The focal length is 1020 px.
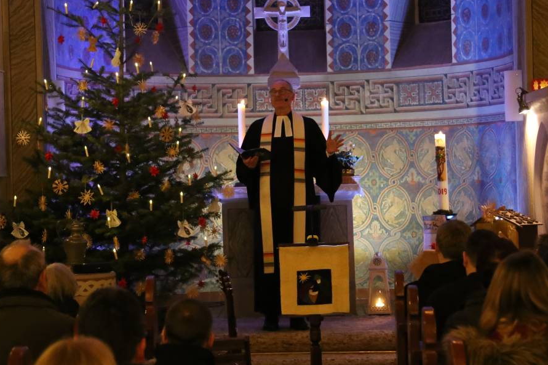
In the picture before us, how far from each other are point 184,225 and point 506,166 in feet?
15.1

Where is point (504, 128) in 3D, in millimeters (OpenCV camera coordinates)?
(2673, -630, 11781)

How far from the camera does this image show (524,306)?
11.4 ft

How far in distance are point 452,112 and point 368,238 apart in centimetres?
198

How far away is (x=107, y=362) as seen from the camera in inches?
92.5

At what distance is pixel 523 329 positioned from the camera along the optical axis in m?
3.46

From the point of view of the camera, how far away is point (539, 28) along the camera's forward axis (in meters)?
9.79

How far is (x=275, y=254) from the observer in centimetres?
879

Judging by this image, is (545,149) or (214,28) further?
(214,28)

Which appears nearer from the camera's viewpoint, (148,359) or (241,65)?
(148,359)

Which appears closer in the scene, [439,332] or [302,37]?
[439,332]

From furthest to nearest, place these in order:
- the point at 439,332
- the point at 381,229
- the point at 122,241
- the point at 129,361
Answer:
the point at 381,229, the point at 122,241, the point at 439,332, the point at 129,361

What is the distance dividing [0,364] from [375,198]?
9151mm

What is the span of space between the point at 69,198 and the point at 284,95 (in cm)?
205

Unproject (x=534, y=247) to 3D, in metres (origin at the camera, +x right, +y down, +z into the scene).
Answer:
(1.81, 0.45, 7.09)

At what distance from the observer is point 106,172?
29.4 feet

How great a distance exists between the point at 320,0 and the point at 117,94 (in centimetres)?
543

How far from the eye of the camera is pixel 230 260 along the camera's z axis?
9513 millimetres

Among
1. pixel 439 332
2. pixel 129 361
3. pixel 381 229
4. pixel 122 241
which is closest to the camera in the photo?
pixel 129 361

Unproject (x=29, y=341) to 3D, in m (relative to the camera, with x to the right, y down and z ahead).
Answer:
(-1.05, 0.68, 4.46)

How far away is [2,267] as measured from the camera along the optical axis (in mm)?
4704

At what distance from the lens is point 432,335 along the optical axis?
385 cm

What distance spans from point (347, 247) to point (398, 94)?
7421mm
